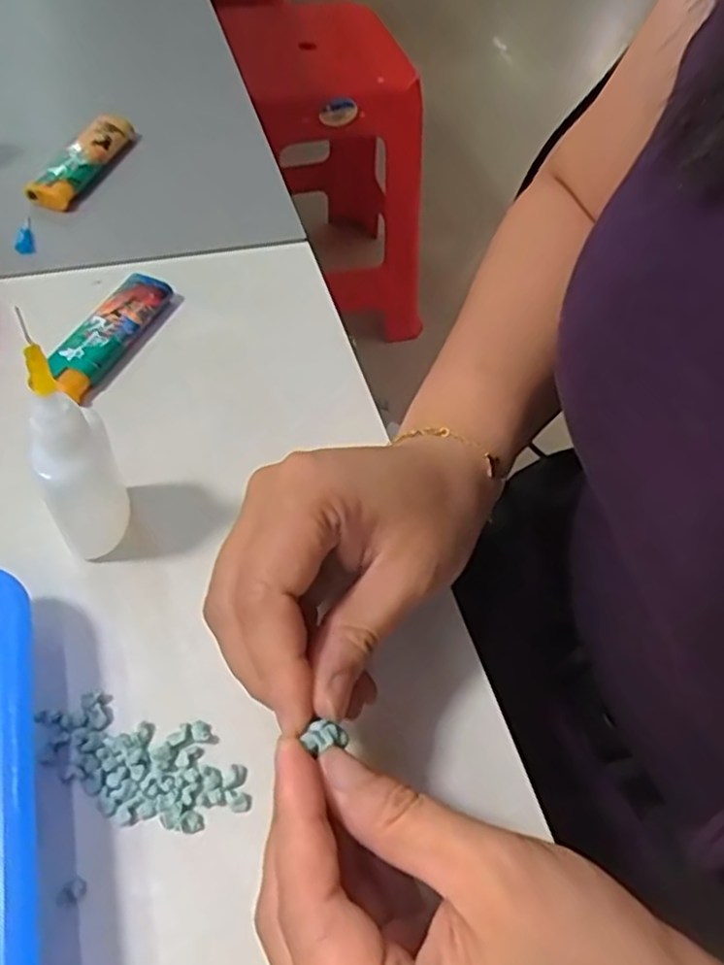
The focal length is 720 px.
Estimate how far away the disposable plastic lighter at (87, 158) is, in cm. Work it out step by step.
Edge pixels: (39, 206), (127, 120)
Real size ≈ 6.7 cm
Size in pixels = √((127 - 39)² + (206 - 120)²) = 123 px
Depth = focal length × real size / size in pixels = 720 × 6.7 / 123 = 39.2 cm
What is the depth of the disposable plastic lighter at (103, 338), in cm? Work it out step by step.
Edge pixels: (159, 280), (60, 389)
Real size ≈ 6.6 cm
Size in pixels = √((159 - 60)² + (389 - 280)²) = 147 px
Depth = focal length × real size / size in pixels = 720 × 6.6 / 147 = 32.3 cm
